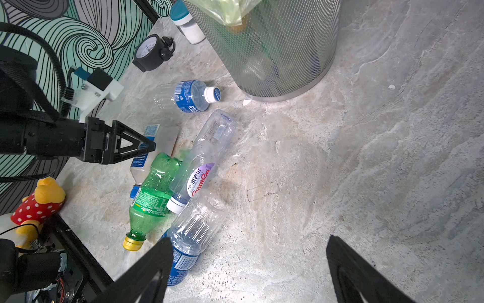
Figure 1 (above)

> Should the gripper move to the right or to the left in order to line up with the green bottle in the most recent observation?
left
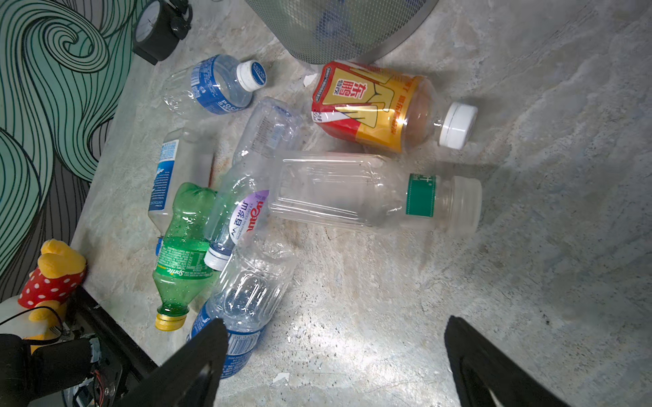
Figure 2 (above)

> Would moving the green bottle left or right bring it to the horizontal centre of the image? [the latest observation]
right
